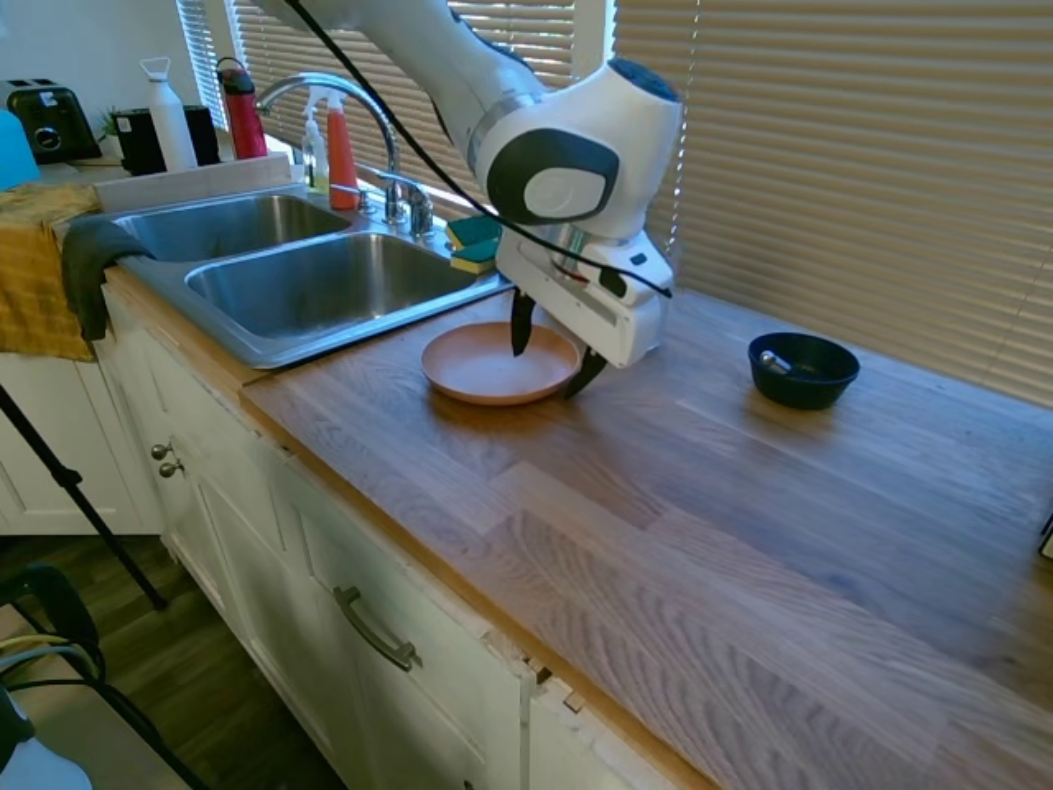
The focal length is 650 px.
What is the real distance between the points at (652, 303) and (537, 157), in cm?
19.3
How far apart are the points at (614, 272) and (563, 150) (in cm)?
13.2
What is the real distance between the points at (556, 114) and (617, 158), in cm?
6.0
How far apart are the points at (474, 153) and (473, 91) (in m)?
0.058
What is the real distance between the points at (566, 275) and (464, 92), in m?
0.186
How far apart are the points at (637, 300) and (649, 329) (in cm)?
4.6
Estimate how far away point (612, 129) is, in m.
0.506
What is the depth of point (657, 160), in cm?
53.6
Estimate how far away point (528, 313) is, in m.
0.722
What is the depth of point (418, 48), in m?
0.508
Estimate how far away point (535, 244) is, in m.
0.663
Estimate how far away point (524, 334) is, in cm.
74.6
